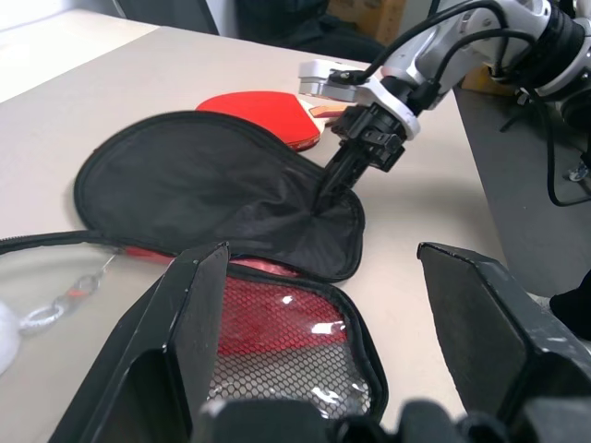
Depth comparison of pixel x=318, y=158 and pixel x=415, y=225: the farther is pixel x=318, y=158.
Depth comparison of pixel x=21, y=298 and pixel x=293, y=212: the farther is pixel x=293, y=212.
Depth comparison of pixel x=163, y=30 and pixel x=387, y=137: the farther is pixel x=163, y=30.
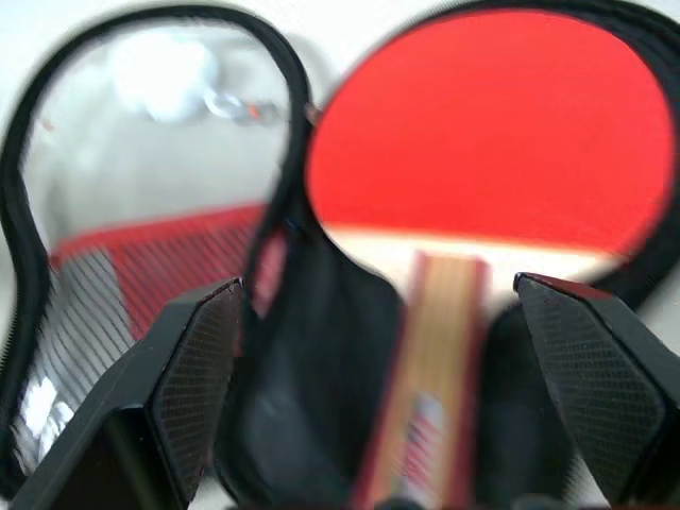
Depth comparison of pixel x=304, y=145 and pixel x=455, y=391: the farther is pixel x=304, y=145.
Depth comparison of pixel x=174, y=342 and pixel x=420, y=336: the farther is pixel x=420, y=336.
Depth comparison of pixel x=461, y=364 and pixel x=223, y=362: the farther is pixel x=461, y=364.
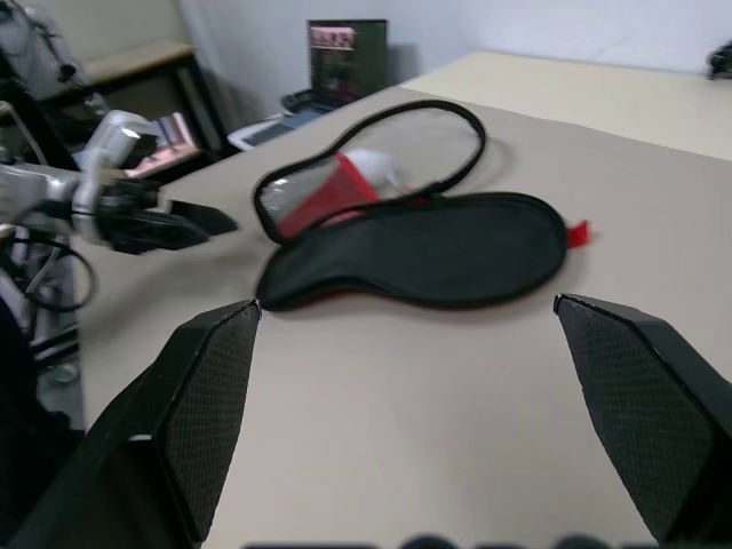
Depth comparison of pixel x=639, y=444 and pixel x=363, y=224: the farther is pixel x=363, y=224.
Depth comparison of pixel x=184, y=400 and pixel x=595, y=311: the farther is pixel x=595, y=311.
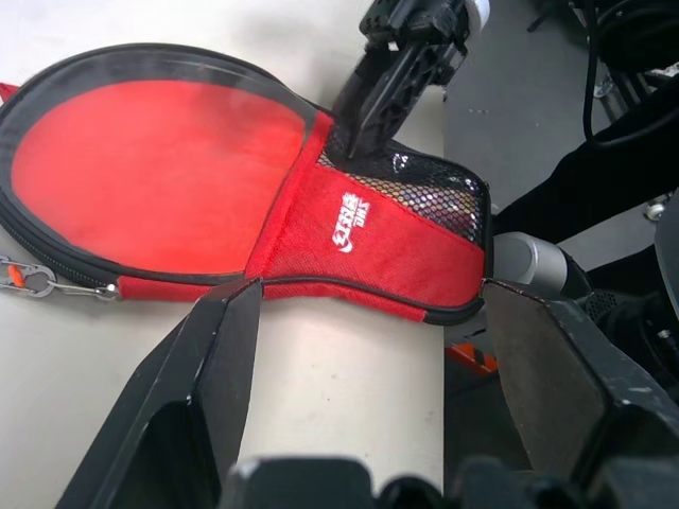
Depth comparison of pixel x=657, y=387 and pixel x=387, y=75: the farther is pixel x=387, y=75.
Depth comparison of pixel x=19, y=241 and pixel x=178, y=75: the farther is pixel x=178, y=75.
